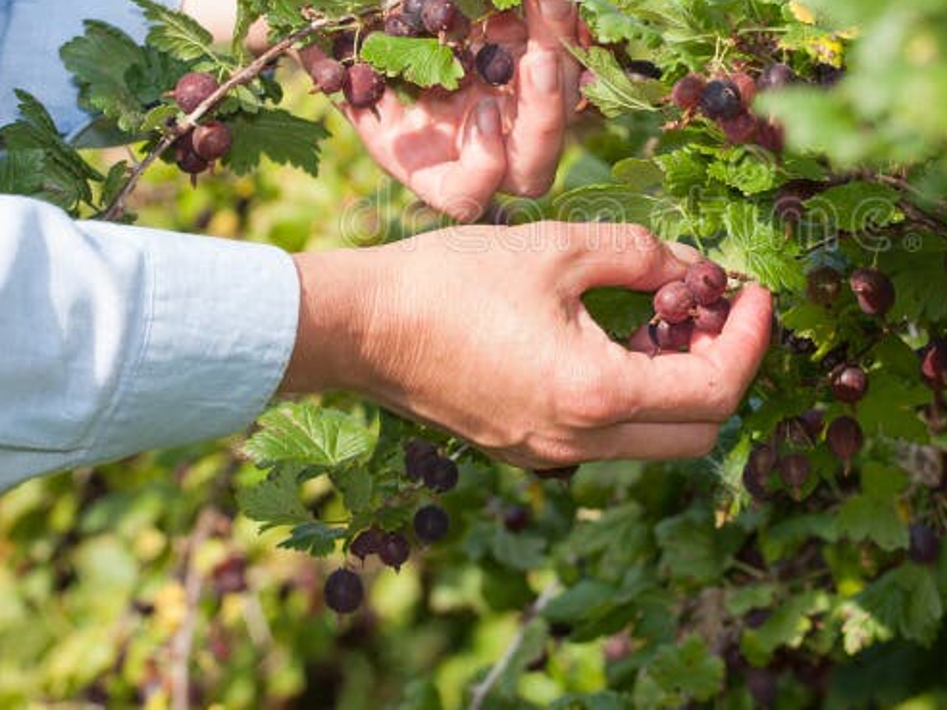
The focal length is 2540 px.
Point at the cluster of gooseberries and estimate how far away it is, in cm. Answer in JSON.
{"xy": [397, 539], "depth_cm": 91.6}
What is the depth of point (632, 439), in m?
0.856
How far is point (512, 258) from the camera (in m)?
0.837
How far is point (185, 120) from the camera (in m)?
0.901
